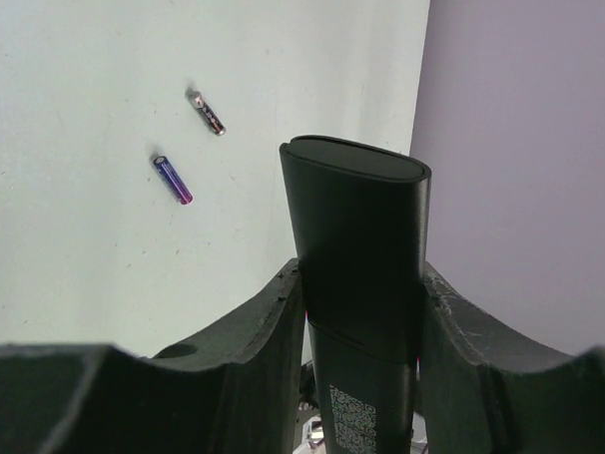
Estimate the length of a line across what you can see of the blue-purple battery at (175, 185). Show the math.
Actual span ≈ 4.3 cm
Endpoints: (156, 156), (187, 203)
Apparent span = sqrt((187 - 156)^2 + (203 - 156)^2) = 56 px
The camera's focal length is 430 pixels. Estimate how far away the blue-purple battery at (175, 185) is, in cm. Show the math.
Distance from the camera = focal length * actual span / apparent span = 430 * 4.3 / 56 = 33.0 cm
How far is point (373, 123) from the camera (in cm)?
67.3
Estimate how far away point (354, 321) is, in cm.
13.3
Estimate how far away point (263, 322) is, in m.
0.091
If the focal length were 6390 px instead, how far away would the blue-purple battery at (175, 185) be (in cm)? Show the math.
Distance from the camera = focal length * actual span / apparent span = 6390 * 4.3 / 56 = 490.7 cm
